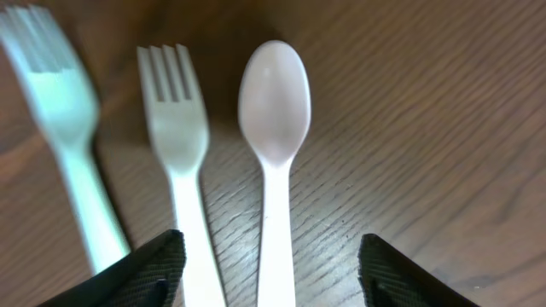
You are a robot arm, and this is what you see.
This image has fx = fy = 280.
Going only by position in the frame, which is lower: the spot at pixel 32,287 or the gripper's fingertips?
The spot at pixel 32,287.
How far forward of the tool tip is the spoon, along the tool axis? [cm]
5.4
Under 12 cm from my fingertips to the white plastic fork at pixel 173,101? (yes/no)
Yes.
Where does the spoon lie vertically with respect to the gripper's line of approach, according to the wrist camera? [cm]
up by 4.2
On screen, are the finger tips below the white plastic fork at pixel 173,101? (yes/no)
Yes.
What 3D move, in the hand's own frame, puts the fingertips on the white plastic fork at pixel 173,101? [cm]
left by 4.5; up by 3.9; forward by 5.5
